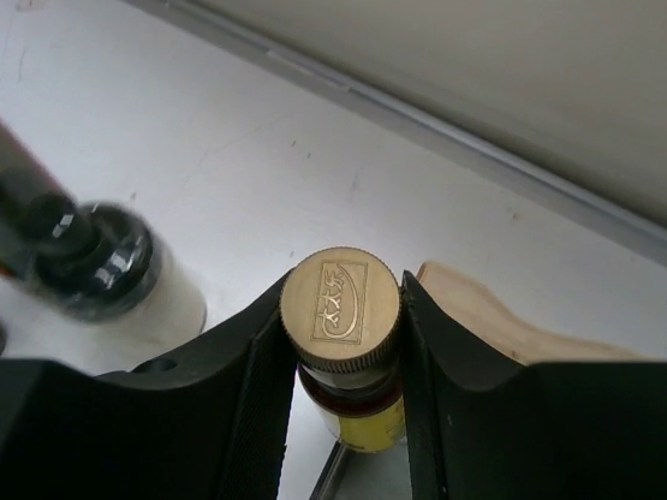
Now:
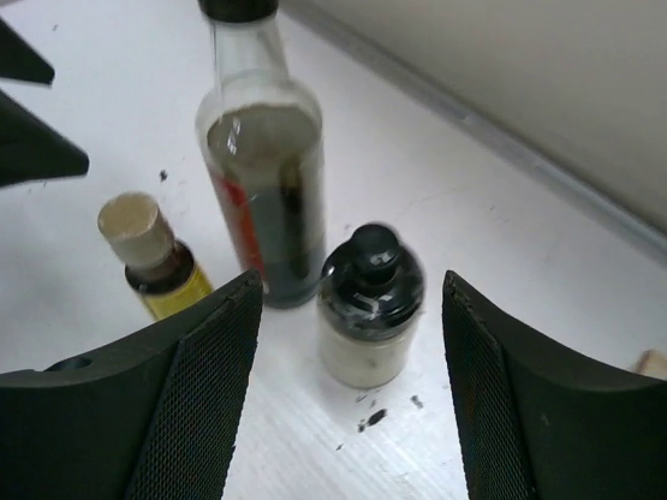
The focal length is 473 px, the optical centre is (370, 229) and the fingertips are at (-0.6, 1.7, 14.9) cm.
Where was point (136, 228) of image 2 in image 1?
out of view
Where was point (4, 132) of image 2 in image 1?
out of view
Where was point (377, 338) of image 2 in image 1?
[117, 310]
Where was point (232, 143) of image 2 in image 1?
out of view
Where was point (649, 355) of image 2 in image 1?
[426, 266]
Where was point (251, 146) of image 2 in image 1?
out of view
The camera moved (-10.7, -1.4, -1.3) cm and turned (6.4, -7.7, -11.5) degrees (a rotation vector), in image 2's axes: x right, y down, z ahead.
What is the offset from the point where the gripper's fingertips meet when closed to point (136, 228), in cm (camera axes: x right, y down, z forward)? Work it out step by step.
In image 1: out of view, so can't triangulate
Depth ≈ 21.7 cm
Right of the camera ≈ -10.9 cm
Down from the camera ≈ 0.0 cm
From the fingertips = (right, down, depth) − fingertips = (-10.9, 0.0, 21.7) − (-0.6, 1.7, 14.9) = (-10.3, -1.7, 6.8) cm
Would closing now pinch that exact spot? no
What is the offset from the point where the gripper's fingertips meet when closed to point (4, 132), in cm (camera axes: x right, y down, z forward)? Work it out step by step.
In image 1: out of view, so can't triangulate
Depth ≈ 21.3 cm
Right of the camera ≈ -16.8 cm
Down from the camera ≈ -4.4 cm
From the fingertips = (right, down, depth) − fingertips = (-16.8, -4.4, 21.3) − (-0.6, 1.7, 14.9) = (-16.2, -6.1, 6.4) cm
Would closing now pinch that exact spot? no
